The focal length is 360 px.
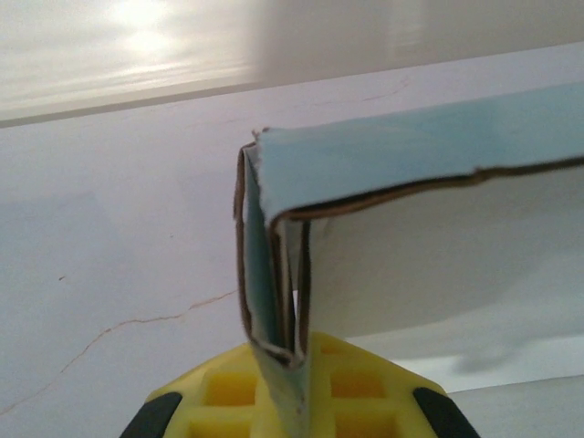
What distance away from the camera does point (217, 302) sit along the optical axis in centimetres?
19.3

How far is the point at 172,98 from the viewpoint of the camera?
1.393 ft

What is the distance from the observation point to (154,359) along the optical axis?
0.172m

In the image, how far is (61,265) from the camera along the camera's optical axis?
22.7 centimetres

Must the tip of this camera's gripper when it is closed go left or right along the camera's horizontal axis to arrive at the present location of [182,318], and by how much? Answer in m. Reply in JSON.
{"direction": "left", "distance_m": 0.060}

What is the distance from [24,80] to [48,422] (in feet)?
1.344

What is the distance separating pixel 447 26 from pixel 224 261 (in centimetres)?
38.5

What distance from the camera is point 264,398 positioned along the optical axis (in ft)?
0.205

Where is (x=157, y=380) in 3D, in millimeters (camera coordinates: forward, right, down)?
(163, -62, 75)

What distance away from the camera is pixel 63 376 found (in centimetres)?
17.0

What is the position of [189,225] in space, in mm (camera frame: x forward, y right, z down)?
(242, -70, 5)

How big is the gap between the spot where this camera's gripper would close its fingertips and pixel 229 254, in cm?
13.2

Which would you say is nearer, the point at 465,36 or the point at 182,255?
the point at 182,255

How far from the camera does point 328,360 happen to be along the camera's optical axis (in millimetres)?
75

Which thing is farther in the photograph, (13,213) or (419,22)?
(419,22)

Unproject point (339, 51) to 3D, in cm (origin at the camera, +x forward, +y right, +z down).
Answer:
(41.9, 5.6, -19.6)

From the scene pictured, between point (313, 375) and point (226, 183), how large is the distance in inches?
8.67

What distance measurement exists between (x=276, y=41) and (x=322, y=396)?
1.365 ft

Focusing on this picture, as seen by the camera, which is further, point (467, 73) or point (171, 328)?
point (467, 73)

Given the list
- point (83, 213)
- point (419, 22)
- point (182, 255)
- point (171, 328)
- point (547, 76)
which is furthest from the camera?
point (419, 22)

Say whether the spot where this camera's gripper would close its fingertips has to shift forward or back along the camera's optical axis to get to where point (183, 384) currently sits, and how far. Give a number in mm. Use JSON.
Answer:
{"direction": "back", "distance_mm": 27}

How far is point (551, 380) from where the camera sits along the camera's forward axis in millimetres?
144

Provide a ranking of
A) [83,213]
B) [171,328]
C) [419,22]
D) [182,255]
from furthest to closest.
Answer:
[419,22] → [83,213] → [182,255] → [171,328]

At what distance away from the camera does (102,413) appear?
0.509 ft

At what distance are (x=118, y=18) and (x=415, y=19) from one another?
12.86 inches

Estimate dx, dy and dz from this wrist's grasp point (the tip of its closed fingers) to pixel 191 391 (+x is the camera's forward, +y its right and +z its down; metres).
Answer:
(-0.030, -0.020, -0.004)
